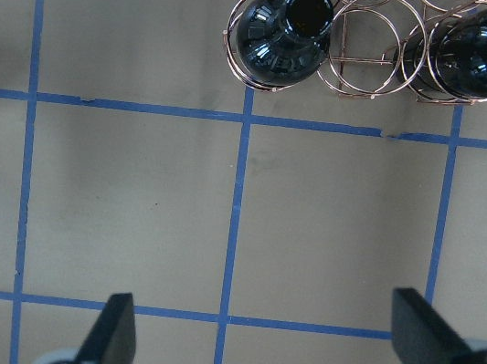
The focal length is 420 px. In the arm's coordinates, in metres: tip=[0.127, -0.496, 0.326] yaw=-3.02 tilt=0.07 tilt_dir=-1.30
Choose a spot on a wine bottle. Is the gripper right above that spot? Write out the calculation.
Wine bottle: pixel (284, 26)
Spot straight below the gripper: (243, 187)
Gap right in the image ≈ 0.019 m
Gap up in the image ≈ 0.120 m
Image right, in the arm's axes = (cos(yaw), sin(yaw)) = (cos(-3.02), sin(-3.02)) = (-0.993, -0.121)
Image up, in the arm's axes = (-sin(yaw), cos(yaw)) = (0.121, -0.993)
Move = gap right × image right + gap up × image up = 0.019 × (-0.993, -0.121) + 0.120 × (0.121, -0.993) = (-0.004, -0.121) m
Goal = tip + move = (0.127, -0.496) + (-0.004, -0.121) = (0.123, -0.617) m
Length of the move = √((-0.004)² + (-0.121)²) = 0.121 m
Lined up (within 0.02 m)? 0.121 ≥ 0.02, so no
